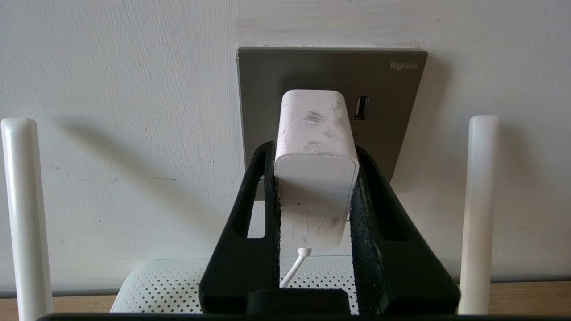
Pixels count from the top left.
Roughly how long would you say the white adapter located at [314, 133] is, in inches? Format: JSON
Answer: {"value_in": 2.8}
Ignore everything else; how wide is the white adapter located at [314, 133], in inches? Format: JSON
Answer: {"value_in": 1.2}
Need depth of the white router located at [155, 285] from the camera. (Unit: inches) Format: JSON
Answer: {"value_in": 7.7}
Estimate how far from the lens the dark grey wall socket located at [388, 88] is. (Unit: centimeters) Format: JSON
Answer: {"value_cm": 14.3}
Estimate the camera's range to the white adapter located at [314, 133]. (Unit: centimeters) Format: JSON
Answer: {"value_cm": 10.8}
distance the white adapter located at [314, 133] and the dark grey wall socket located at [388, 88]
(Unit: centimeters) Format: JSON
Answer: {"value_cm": 6.0}
